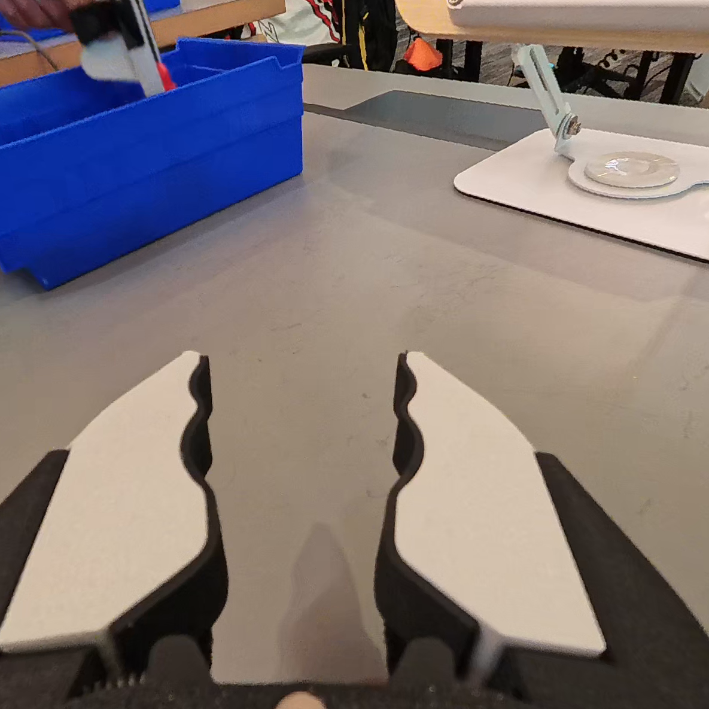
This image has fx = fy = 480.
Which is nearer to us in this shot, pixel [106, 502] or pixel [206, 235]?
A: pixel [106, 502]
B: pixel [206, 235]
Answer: A
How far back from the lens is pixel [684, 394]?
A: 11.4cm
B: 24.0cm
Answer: B
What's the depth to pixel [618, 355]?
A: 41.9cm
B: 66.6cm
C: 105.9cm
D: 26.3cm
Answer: D
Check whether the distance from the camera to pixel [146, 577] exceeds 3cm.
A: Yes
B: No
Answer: A
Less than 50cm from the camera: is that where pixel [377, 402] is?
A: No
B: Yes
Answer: B
